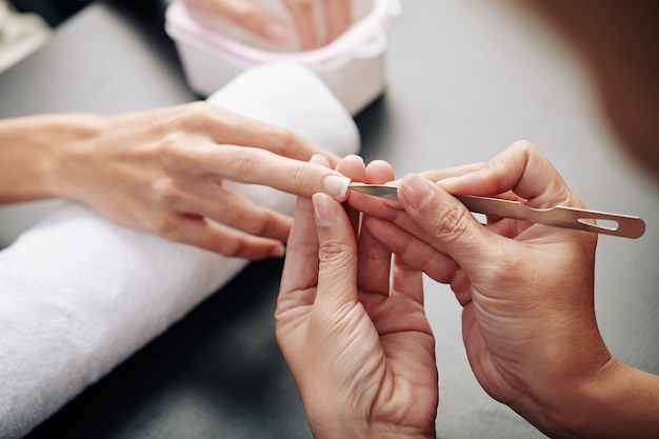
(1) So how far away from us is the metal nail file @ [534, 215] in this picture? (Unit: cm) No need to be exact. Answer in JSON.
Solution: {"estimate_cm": 36}
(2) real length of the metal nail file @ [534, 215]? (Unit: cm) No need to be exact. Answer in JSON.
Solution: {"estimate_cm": 14}
